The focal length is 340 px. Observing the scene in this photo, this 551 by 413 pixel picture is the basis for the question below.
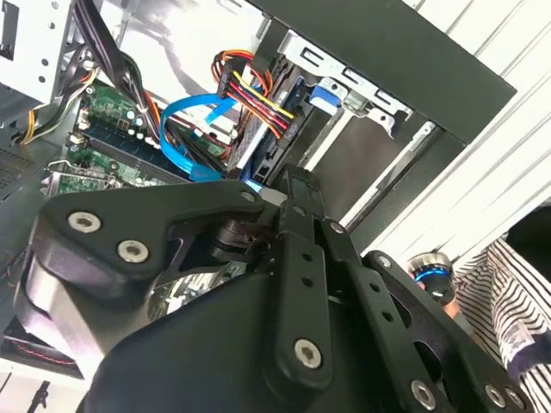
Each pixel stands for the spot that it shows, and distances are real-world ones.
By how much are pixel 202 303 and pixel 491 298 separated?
2.540 feet

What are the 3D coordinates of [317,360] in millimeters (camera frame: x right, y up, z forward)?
(8, -29, 62)

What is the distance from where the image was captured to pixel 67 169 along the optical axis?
0.364 meters

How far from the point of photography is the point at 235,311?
0.239 ft

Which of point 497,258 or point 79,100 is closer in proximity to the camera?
point 79,100

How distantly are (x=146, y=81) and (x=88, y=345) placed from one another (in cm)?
33.2

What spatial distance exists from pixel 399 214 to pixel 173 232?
6.84 inches

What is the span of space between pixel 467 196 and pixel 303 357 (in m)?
0.439

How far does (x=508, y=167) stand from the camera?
403mm

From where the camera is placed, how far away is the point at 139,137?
1.141 feet

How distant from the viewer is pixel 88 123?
334 millimetres

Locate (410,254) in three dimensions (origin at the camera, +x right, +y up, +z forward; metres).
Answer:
(0.194, -0.070, 0.486)

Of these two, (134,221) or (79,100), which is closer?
(134,221)

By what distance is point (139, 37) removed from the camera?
1.050 ft

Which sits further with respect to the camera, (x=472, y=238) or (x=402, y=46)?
(x=472, y=238)

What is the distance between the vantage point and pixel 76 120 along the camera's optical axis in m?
0.342

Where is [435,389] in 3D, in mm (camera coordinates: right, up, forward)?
(33, -37, 68)

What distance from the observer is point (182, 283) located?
0.392 metres

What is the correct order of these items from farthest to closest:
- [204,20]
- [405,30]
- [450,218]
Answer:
[450,218], [204,20], [405,30]

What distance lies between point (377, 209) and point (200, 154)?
0.552 feet

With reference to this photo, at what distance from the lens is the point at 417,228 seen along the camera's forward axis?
458mm

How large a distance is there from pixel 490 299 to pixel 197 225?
2.539 feet

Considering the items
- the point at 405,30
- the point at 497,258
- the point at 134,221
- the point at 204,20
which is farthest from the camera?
the point at 497,258
